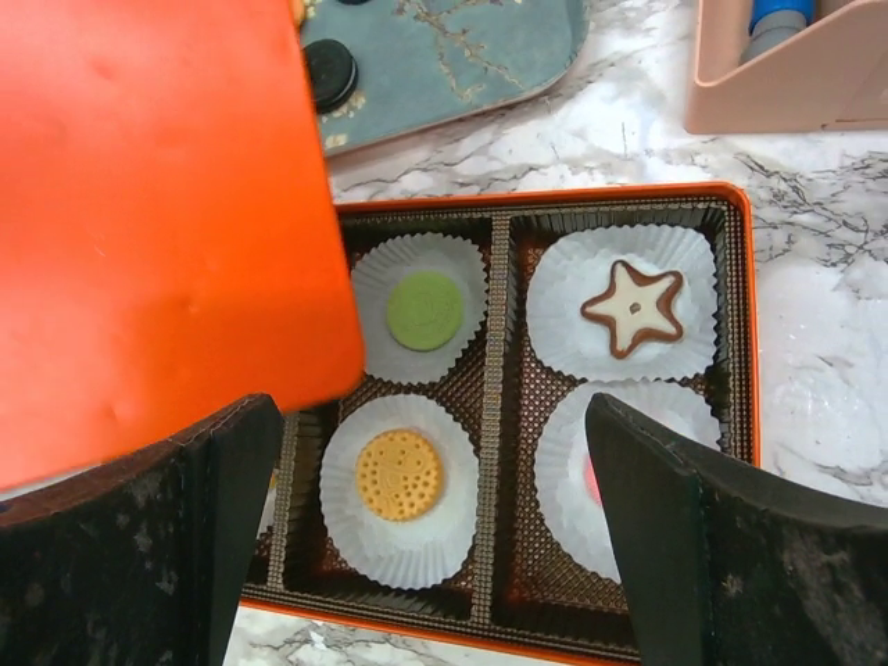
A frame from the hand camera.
Input: Would moving the gripper left in the camera's view bring it closer to the black round cookie?
Output: yes
Input: Is the gripper's left side, from the camera's view, the side facing the black round cookie?
Output: yes
Input: Scanning the photo bottom row first and moving up, which gets encountered later, the black round cookie or the white paper cup?
Output: the black round cookie
